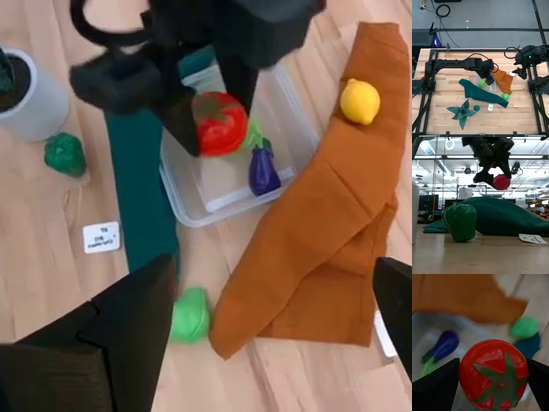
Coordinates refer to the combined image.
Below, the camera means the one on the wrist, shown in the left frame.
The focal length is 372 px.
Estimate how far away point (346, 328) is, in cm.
40.1
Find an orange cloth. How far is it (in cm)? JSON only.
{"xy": [331, 218], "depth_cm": 38.0}
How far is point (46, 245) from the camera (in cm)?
47.7
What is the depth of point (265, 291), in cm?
40.3
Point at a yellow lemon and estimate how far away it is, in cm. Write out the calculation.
Position in the image: (359, 100)
Opposite edges: (354, 123), (364, 82)
Apparent span = sqrt((364 - 354)^2 + (123 - 82)^2) = 42 px
True span: about 5.0 cm
Depth = focal length * true span / apparent span = 372 * 5.0 / 42 = 44.3 cm
